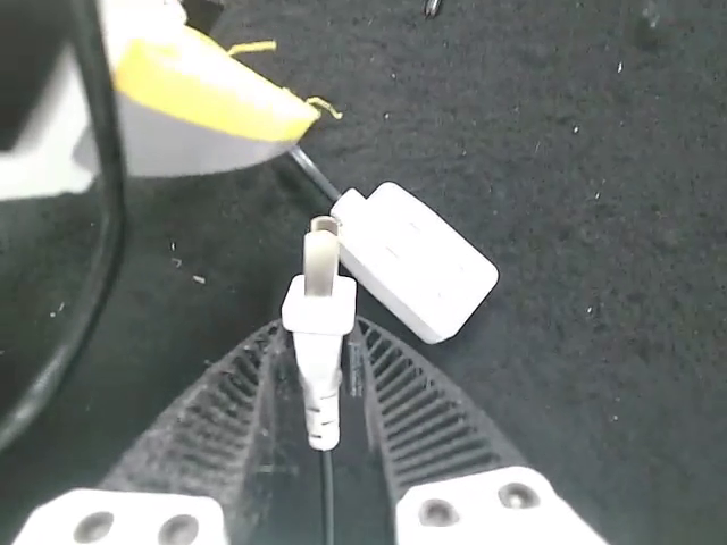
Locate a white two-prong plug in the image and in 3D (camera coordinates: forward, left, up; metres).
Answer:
(322, 299), at (0.114, 0.008, -0.008)

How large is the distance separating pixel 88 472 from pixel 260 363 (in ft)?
0.26

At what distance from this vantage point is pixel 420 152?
0.19 metres

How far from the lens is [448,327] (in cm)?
15.4

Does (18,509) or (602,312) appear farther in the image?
(602,312)

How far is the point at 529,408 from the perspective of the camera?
170 mm

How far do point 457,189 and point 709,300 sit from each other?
0.10 metres

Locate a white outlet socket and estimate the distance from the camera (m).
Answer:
(415,262), 0.158 m

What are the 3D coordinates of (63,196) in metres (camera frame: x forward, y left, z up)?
(0.168, 0.095, 0.022)

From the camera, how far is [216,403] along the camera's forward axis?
0.10 m

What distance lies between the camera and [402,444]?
3.48 inches

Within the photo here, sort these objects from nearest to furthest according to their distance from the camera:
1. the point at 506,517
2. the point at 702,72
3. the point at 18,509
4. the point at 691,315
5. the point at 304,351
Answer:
the point at 506,517 < the point at 304,351 < the point at 18,509 < the point at 691,315 < the point at 702,72

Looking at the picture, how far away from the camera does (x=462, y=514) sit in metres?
0.07

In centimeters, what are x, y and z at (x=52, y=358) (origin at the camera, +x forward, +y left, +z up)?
(15.4, 9.1, -2.8)

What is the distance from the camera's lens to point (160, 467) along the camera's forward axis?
82mm

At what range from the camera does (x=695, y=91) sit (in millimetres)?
218

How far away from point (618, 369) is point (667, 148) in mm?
94

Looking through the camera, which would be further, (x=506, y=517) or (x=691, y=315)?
(x=691, y=315)

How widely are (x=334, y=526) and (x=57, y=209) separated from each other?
131 millimetres
